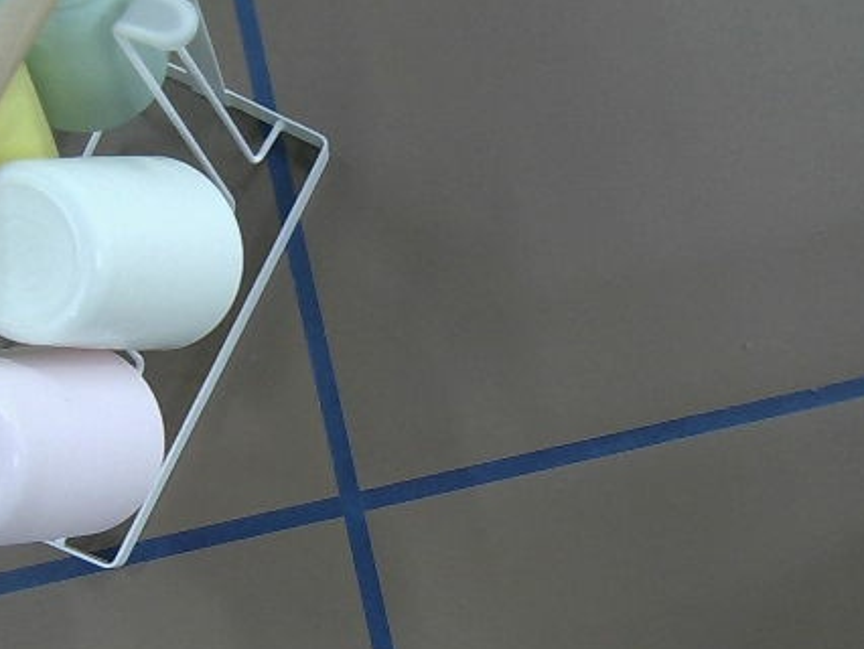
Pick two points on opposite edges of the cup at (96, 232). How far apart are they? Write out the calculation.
Actual span: about 6.3 cm
Endpoints: (96, 157), (96, 347)
Apparent span = 347 - 157 = 190 px
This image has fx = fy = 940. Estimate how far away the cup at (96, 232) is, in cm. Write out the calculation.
Distance from the camera = focal length * actual span / apparent span = 940 * 6.3 / 190 = 31.2 cm
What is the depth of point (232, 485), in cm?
44.9
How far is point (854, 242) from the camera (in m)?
0.475
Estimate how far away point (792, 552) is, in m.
0.458
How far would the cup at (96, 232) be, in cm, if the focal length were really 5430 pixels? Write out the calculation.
Distance from the camera = focal length * actual span / apparent span = 5430 * 6.3 / 190 = 180.0 cm
